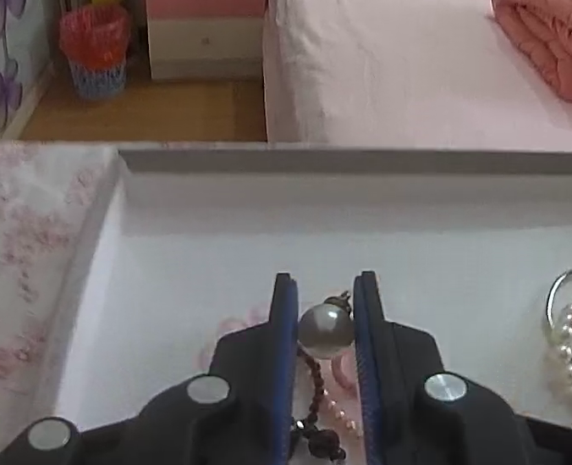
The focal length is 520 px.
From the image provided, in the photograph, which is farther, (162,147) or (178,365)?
(162,147)

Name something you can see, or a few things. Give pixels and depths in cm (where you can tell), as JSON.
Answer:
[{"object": "large pearl bead", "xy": [326, 331], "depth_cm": 12.8}, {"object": "dark bead string", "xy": [320, 447]}]

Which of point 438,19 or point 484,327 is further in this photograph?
point 438,19

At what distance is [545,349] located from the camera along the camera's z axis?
203mm

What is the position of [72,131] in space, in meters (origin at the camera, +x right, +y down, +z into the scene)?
(-0.724, -0.319, 1.624)

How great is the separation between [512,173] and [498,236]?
38 mm

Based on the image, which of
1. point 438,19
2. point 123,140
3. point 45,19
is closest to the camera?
point 438,19

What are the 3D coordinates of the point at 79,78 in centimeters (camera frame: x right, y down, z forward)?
(-75.6, -53.5, 172.2)

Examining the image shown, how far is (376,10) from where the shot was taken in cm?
132.5

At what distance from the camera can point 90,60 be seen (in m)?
1.666

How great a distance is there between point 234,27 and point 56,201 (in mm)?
1639

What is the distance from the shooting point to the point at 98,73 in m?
1.707

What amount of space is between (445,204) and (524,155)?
2.06 inches

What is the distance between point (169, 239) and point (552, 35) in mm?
1174

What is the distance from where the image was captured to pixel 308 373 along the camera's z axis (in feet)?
0.624

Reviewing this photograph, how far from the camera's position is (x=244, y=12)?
67.22 inches

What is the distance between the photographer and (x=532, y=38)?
1.168 meters

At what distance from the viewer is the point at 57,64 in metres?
1.892
